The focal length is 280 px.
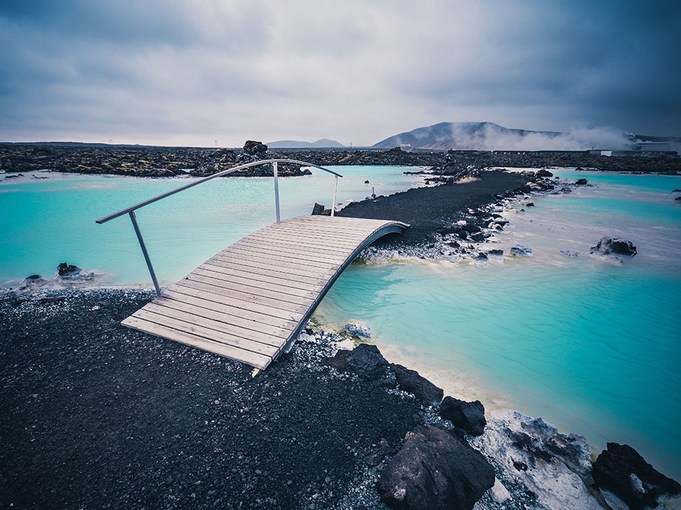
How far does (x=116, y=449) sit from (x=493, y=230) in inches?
565

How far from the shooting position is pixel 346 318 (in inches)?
256

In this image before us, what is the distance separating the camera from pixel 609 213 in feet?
61.4

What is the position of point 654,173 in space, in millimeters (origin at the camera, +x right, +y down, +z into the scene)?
(51025, -13304, 45969)

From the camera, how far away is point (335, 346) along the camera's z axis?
16.2 ft

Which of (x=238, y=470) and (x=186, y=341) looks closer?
(x=238, y=470)

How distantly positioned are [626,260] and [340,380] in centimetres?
1220

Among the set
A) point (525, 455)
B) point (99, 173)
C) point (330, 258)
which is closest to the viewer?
point (525, 455)

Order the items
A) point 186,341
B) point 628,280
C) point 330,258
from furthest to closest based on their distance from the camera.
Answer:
point 628,280 > point 330,258 > point 186,341

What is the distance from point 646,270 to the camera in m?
9.51

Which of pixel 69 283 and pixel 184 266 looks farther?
pixel 184 266

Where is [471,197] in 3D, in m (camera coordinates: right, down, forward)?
(9.29, -4.07, 20.00)

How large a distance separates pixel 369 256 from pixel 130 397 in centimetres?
737

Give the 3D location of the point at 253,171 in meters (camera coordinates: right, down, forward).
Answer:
(-11.75, -11.25, 38.25)

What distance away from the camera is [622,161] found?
5700cm

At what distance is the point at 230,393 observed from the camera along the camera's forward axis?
3590 mm

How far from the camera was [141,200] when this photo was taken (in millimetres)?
20531

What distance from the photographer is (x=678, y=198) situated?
23.5m

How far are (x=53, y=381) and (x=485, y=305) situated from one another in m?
8.32

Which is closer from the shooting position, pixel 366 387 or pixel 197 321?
pixel 366 387

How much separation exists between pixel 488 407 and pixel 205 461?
387 cm

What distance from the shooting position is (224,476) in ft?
8.93

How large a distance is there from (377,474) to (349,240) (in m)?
5.28
